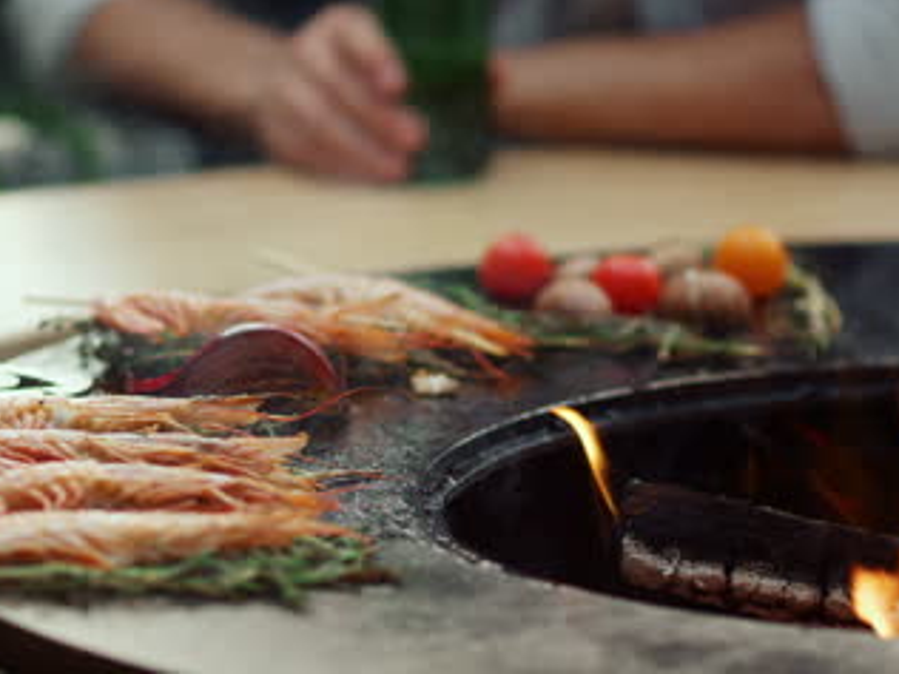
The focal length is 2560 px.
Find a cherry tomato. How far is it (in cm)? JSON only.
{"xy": [516, 268], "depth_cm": 113.7}
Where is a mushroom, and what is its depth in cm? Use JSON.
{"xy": [706, 300], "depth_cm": 111.0}
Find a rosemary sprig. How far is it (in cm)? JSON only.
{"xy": [194, 573], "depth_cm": 81.2}
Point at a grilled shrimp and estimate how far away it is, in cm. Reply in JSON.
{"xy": [98, 493], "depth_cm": 84.3}
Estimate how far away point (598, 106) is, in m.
1.566
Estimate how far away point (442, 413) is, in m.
0.986
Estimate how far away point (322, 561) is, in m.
0.826
